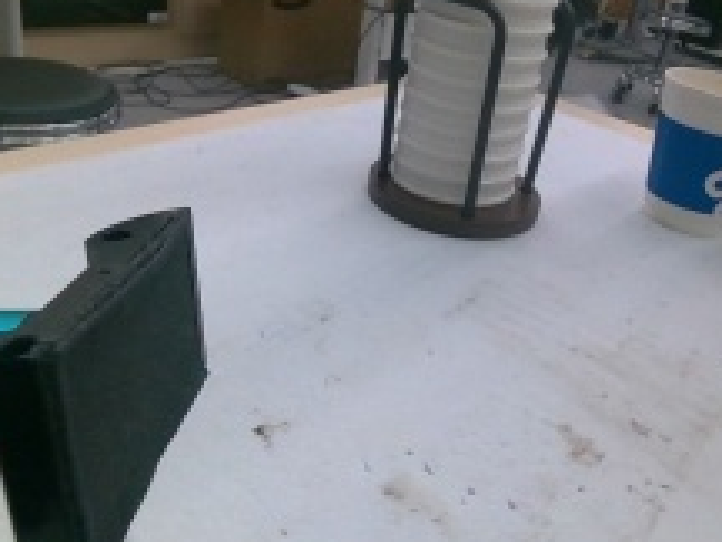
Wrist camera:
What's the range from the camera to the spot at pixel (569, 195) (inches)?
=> 19.2 inches.
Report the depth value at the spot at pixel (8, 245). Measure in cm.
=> 34.4 centimeters.
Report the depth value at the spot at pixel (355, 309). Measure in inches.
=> 13.1 inches.
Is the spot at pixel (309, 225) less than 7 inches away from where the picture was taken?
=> No.
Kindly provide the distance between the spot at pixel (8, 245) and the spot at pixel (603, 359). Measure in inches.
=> 10.9 inches.
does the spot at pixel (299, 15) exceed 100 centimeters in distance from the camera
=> Yes.
